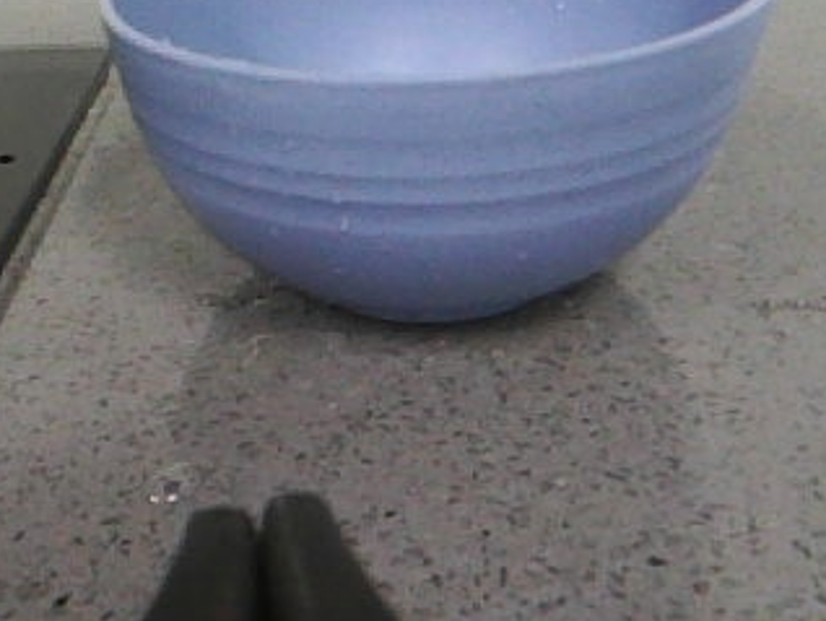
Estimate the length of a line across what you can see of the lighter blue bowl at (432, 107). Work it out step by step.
Real size: about 12.3 cm
Edge pixels: (133, 110), (733, 110)
Apparent size = 733 - 133 = 600 px
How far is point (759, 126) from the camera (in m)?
0.384
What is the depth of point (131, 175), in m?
0.382
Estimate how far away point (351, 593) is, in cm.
9.4
